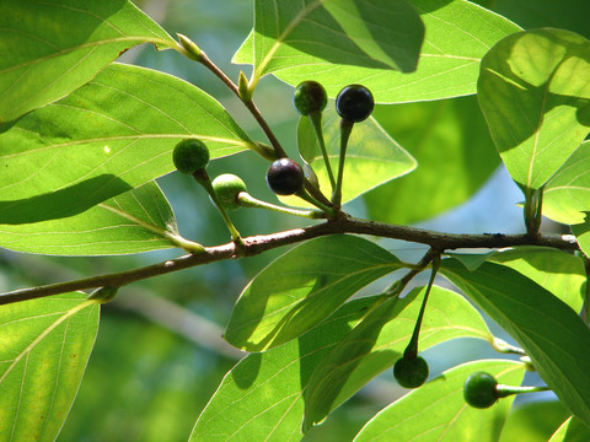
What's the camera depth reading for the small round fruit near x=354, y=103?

0.228 meters

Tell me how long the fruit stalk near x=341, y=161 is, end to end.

0.019 meters

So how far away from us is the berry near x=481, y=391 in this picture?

0.253 meters

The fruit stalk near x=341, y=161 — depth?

0.223 meters

